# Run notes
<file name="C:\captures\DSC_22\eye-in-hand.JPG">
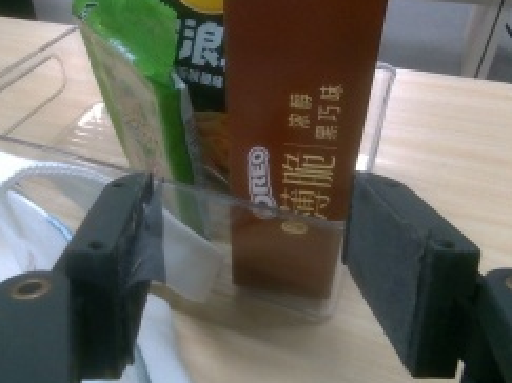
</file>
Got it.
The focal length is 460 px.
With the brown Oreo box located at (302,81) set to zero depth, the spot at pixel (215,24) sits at 0.065 meters.
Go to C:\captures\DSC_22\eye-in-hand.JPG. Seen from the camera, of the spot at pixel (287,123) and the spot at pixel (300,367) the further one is the spot at pixel (300,367).
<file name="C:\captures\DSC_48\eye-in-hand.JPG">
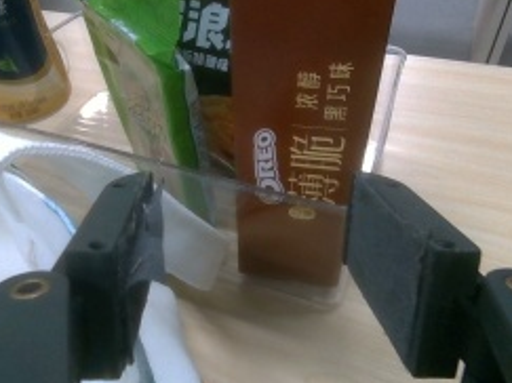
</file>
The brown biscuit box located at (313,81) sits 0.168 meters from the camera.
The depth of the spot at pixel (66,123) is 0.377 meters.
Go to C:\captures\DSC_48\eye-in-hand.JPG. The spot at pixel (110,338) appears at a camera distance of 0.072 meters.
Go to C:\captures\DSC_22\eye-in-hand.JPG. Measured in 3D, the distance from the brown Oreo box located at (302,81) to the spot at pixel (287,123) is 0.019 meters.
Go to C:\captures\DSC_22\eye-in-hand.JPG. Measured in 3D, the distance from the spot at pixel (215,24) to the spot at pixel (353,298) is 0.168 meters.
